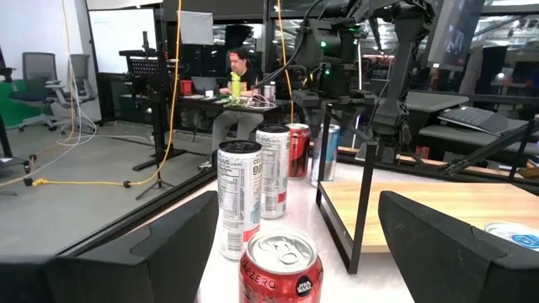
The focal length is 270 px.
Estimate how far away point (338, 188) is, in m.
0.49
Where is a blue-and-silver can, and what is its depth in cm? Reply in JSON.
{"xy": [332, 150], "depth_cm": 49.3}
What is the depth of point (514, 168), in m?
0.71
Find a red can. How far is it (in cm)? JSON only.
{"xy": [300, 134], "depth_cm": 61.1}
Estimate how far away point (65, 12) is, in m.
4.17
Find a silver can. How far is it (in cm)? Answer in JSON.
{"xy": [272, 133], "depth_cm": 43.2}
